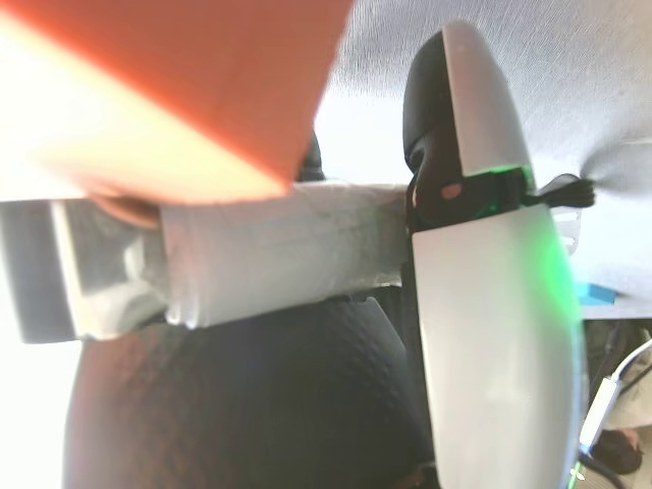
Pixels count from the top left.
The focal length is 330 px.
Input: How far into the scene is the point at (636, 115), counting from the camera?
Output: Roughly 0.116 m.
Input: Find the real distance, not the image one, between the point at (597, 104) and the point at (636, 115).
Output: Estimated: 0.016 m.
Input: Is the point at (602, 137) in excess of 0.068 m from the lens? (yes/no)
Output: Yes
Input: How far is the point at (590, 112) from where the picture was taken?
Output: Depth: 0.122 m.
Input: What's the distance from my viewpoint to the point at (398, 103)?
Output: Close to 0.148 m.
